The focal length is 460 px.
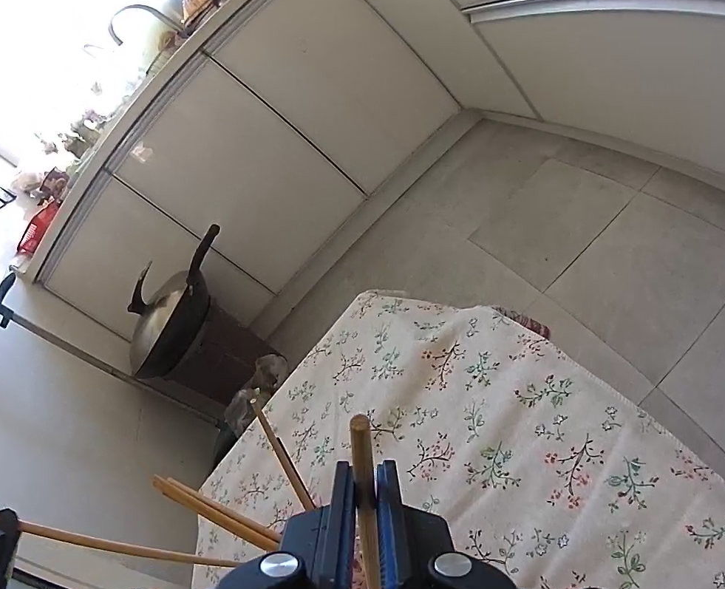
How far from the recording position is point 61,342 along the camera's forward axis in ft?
2.866

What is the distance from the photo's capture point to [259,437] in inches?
25.21

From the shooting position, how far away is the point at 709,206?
2.062ft

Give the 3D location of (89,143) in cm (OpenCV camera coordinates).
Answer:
(-106.7, -64.3, 150.8)

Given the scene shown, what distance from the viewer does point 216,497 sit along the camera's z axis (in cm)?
63.7

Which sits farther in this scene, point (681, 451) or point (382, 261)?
point (382, 261)

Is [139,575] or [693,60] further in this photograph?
[139,575]

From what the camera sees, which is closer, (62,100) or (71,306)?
(71,306)

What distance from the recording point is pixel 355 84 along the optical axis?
1.197m

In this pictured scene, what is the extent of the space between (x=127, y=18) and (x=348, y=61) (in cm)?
79.6

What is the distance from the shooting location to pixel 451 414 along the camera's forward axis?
1.452ft

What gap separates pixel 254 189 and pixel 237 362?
1.588 ft

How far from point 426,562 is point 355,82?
51.15 inches

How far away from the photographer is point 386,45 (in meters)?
1.166

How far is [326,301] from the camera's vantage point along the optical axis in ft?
4.437

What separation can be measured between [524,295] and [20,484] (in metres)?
1.032

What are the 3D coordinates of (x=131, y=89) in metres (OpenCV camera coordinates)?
(-0.888, -0.837, 1.497)

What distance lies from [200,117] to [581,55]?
0.924 m

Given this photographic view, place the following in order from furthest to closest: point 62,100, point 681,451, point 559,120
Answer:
point 62,100
point 559,120
point 681,451

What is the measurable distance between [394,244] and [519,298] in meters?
0.509

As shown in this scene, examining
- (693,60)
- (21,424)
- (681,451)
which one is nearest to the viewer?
(681,451)

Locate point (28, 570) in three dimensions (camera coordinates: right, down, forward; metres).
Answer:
(-0.474, 0.358, 0.417)

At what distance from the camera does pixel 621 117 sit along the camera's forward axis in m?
0.694
